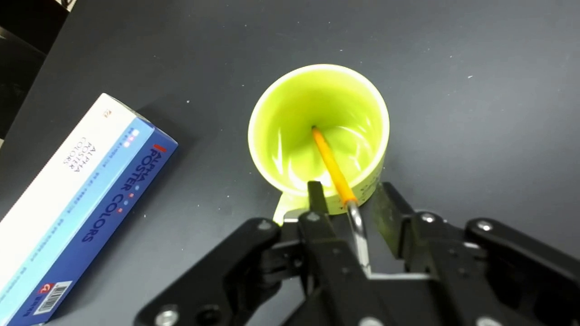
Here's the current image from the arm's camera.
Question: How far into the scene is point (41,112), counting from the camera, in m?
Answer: About 0.375 metres.

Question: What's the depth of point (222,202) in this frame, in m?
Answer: About 0.298 metres.

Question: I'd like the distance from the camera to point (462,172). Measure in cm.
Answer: About 26.4 centimetres.

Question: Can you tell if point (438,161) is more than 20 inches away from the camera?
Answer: No.

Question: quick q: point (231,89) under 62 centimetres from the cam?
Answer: Yes.

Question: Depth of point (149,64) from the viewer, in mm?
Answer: About 359 millimetres.

